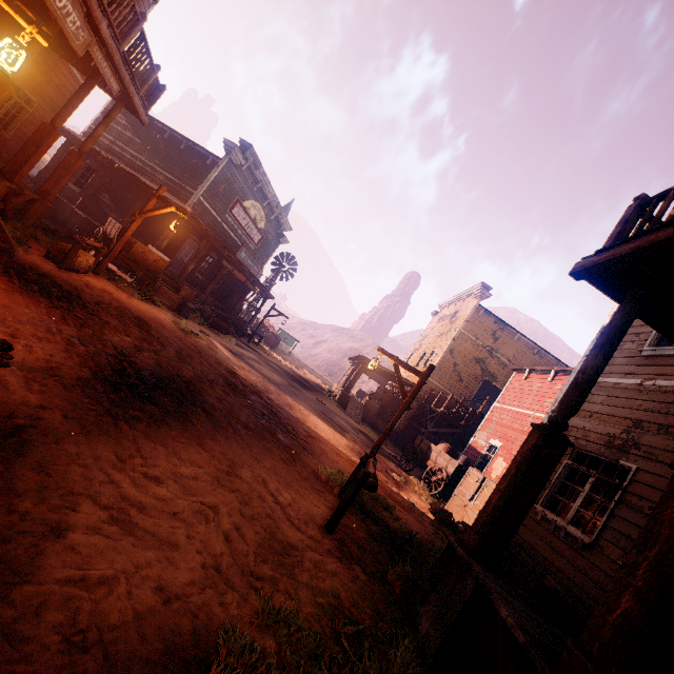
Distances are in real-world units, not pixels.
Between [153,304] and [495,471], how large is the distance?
14.5m

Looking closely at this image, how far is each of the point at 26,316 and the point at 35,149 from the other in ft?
21.2

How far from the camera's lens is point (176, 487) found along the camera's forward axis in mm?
3215

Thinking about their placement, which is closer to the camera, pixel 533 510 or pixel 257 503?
pixel 257 503

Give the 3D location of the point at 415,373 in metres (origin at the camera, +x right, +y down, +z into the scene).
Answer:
(2.08, 0.96, 8.94)

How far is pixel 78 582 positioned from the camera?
1865 mm

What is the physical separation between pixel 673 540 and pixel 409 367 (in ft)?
22.7

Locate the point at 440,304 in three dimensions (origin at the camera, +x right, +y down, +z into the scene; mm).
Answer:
(9836, -3046, 31953)

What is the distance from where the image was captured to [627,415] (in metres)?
6.39

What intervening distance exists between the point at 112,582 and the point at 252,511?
1.81 meters

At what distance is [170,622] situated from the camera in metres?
1.98

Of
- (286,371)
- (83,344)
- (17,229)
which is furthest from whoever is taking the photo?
(286,371)

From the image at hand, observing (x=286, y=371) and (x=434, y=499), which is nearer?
(x=434, y=499)

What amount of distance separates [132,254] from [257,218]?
1274cm

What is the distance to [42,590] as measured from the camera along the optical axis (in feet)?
5.58

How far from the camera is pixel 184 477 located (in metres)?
3.46

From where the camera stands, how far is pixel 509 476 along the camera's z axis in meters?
3.88

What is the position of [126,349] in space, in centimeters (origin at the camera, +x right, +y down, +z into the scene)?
(-369, 21, 592)

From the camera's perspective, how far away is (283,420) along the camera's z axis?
859 centimetres

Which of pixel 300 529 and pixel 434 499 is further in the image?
pixel 434 499

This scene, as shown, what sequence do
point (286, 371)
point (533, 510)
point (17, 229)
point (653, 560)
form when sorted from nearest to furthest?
point (653, 560) < point (533, 510) < point (17, 229) < point (286, 371)

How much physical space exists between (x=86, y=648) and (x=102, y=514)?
0.89 meters

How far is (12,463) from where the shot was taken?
2287 mm
